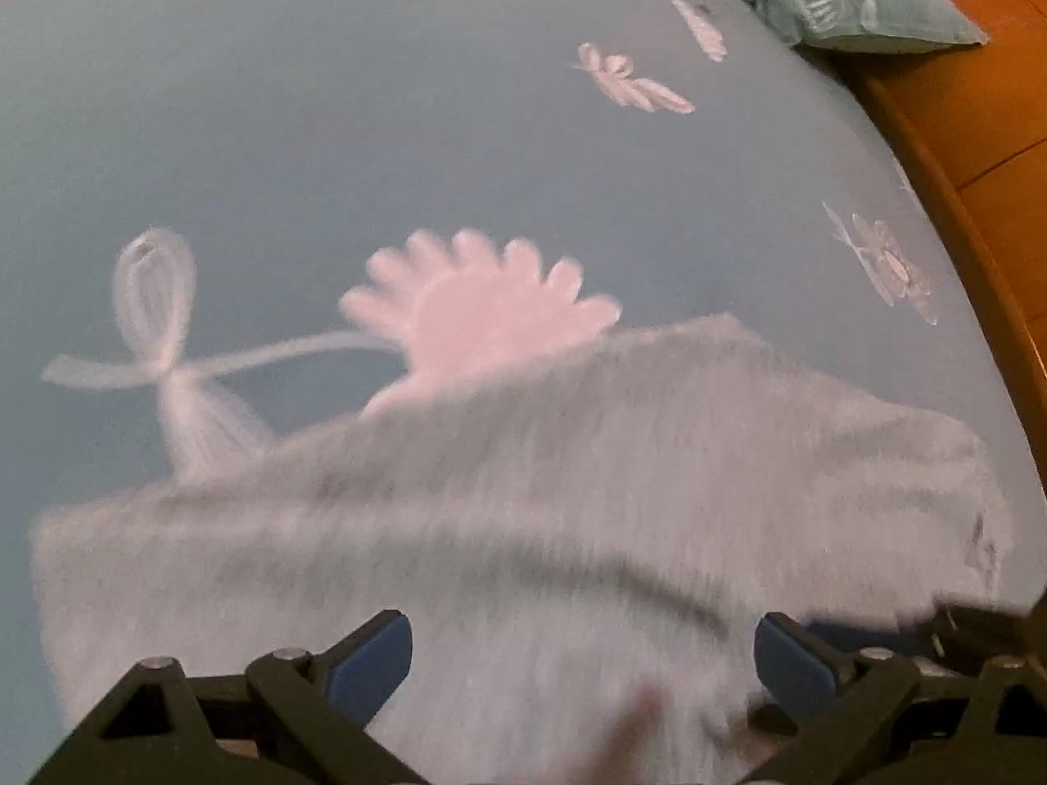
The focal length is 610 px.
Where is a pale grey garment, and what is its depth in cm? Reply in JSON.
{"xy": [584, 531], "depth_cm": 20.8}
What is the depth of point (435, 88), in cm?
26.7
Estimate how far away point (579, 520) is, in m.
0.208
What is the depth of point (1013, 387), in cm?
75.8
